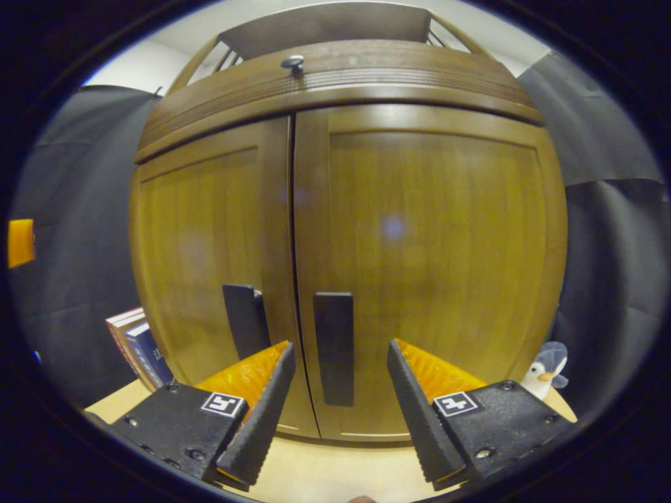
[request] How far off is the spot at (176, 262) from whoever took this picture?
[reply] Maybe 8.9 in.
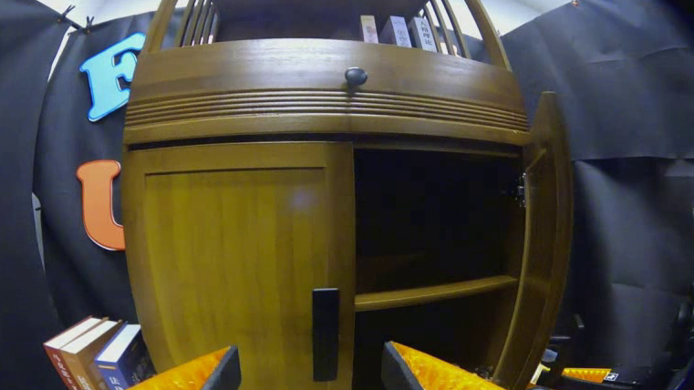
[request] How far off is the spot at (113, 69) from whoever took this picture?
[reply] Maybe 25.1 in.
